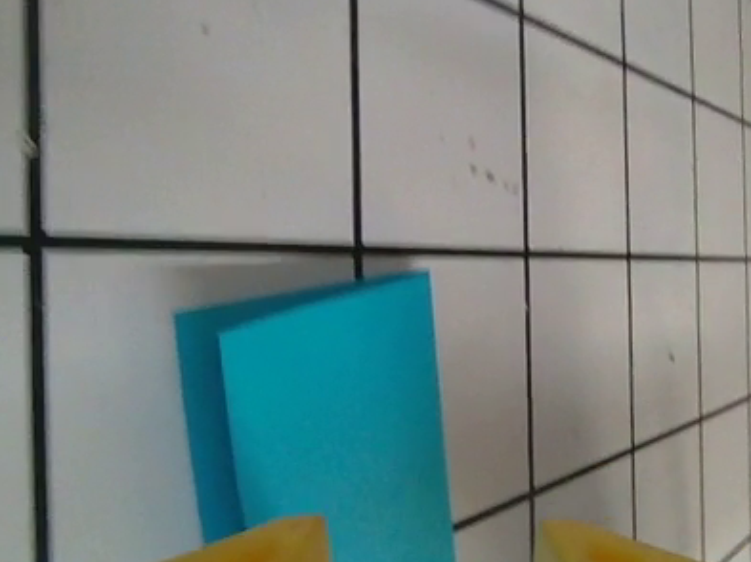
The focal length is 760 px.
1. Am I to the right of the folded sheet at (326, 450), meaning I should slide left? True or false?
True.
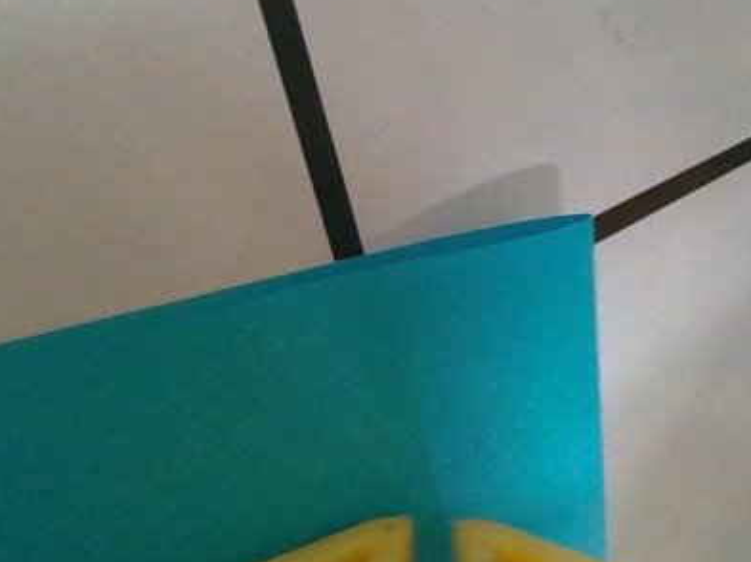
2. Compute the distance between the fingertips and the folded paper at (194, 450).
3.5 centimeters.
